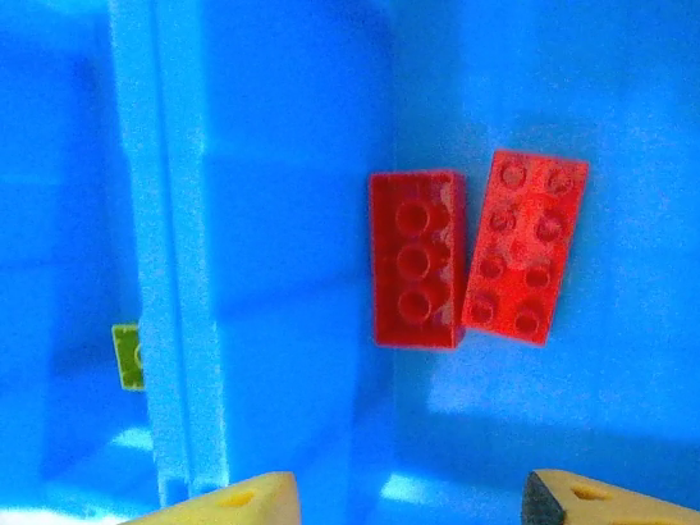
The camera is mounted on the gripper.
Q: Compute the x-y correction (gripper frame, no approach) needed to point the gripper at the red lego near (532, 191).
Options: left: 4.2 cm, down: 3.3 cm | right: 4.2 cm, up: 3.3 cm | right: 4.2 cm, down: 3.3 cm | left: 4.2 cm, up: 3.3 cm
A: right: 4.2 cm, up: 3.3 cm
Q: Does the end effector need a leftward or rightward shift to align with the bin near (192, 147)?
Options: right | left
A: left
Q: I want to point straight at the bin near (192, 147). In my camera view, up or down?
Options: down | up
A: up
